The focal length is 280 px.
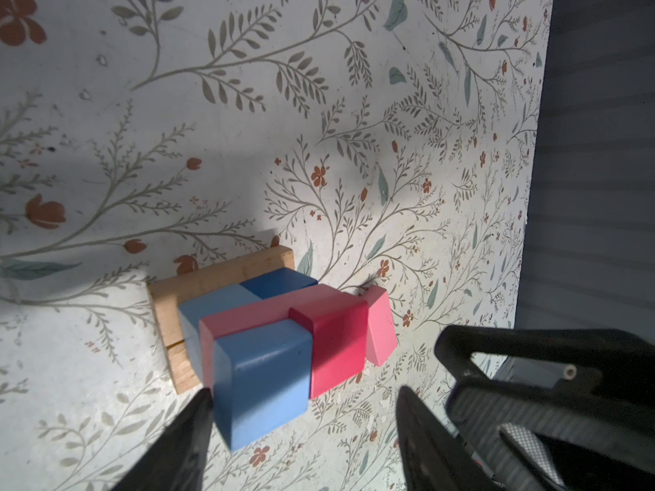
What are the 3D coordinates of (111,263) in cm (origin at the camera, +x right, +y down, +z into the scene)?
(-9.3, 0.7, 11.2)

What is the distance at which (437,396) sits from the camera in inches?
15.12

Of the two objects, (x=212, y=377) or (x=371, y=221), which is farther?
(x=371, y=221)

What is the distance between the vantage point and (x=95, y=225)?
106mm

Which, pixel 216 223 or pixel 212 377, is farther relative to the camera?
pixel 216 223

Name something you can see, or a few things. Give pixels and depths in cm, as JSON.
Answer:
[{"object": "light blue wooden cube", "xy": [267, 383], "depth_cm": 8.5}, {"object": "red wooden cube", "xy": [335, 344], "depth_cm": 10.4}]

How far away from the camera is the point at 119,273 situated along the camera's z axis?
0.114m

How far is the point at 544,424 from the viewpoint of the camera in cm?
8.6

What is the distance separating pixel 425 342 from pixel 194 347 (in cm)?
28.4

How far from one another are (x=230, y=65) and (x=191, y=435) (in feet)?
0.478

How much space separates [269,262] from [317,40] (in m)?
0.127

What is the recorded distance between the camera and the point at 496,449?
92 mm

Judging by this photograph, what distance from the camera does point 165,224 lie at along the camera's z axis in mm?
124

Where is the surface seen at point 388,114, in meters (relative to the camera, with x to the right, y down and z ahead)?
(0.047, -0.096, 0.221)

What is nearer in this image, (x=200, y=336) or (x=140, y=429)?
(x=200, y=336)

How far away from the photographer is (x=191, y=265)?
13.5cm

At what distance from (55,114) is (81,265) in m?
0.054

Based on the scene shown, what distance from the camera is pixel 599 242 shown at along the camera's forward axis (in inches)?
19.56
